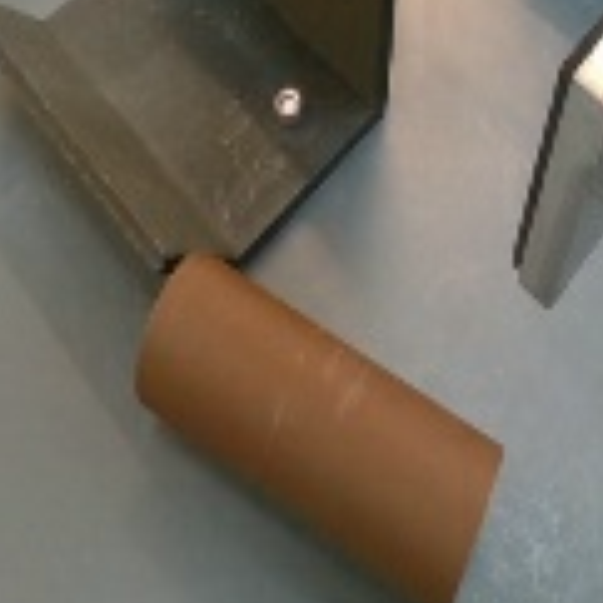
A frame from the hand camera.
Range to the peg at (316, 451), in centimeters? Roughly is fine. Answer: Somewhere near 21 cm.
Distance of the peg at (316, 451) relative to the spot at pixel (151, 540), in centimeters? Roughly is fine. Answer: The distance is about 6 cm.
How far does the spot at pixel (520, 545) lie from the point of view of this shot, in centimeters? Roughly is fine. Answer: It's 24 cm away.
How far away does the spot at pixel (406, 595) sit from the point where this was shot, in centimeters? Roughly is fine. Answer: About 21 cm.
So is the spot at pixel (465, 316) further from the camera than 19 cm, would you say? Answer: Yes
